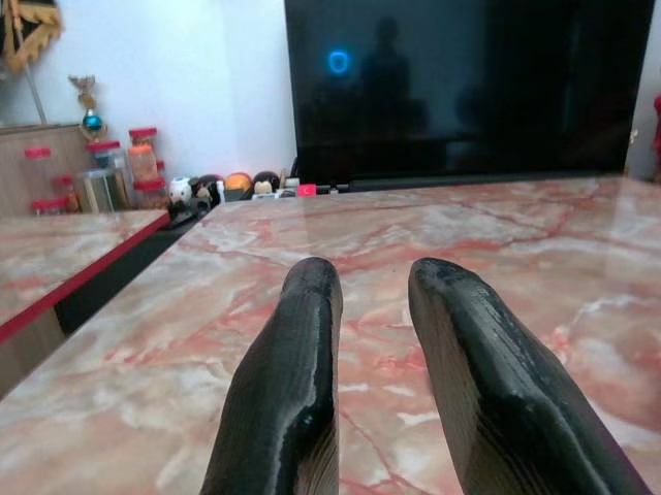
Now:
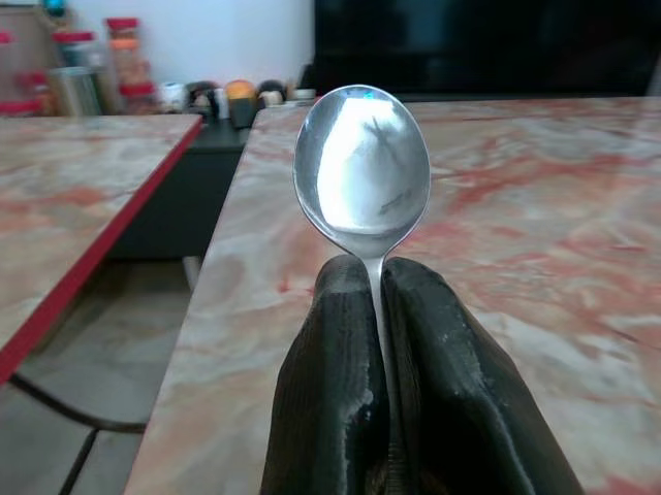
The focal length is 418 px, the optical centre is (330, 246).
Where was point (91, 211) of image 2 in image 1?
[25, 295]
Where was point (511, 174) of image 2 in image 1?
[370, 260]
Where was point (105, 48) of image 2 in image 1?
[126, 154]
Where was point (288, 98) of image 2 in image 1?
[280, 186]
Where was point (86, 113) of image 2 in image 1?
[101, 207]
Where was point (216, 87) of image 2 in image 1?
[218, 179]
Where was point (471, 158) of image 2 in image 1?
[350, 245]
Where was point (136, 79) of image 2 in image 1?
[149, 177]
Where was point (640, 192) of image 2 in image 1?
hidden
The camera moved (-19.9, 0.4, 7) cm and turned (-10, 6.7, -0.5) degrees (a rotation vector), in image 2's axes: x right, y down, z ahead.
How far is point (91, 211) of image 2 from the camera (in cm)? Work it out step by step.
Match in image 1: (25, 295)
Lens distortion: small
With the camera's turn undone = (25, 295) rotated by (10, -6.7, 0.5) degrees = (-56, 220)
Parallax in x = -56 - 91 = -147 px
Pixels from centre = -56 - 330 = -386 px
Depth = (focal length * move right - pixels from centre * move ahead) / parallax = (418 * (-19.9) - (-386) * 7) / (-147) = (-8318.2 - (-2702)) / (-147) = -5616.2 / (-147) = 38.2 cm
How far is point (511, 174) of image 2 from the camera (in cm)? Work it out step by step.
Match in image 1: (370, 260)
Lens distortion: small
With the camera's turn undone = (370, 260) rotated by (10, -6.7, 0.5) degrees = (321, 187)
Parallax in x = 321 - 511 = -190 px
Pixels from centre = 321 - 330 = -9 px
Depth = (focal length * move right - pixels from centre * move ahead) / parallax = (418 * (-19.9) - (-9) * 7) / (-190) = (-8318.2 - (-63)) / (-190) = -8255.2 / (-190) = 43.4 cm
